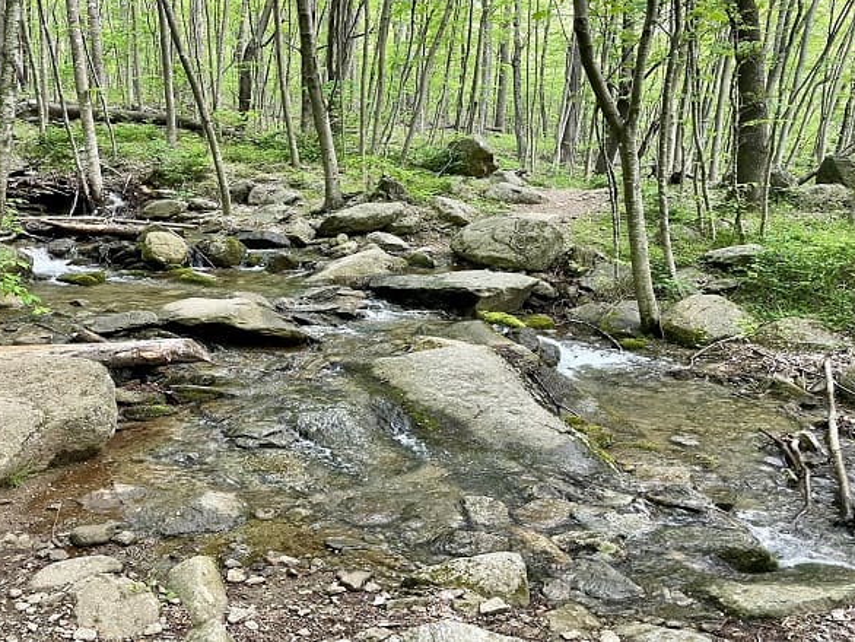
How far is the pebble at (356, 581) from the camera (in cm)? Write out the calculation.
Edges: (336, 575), (372, 575)
Actual size ≈ 19.5 cm
Size in the image = 372 − 336 = 36 px
Focal length ≈ 670 px
Depth = focal length × actual size ÷ size in the image = 670 × 19.5 ÷ 36 = 362.9 cm
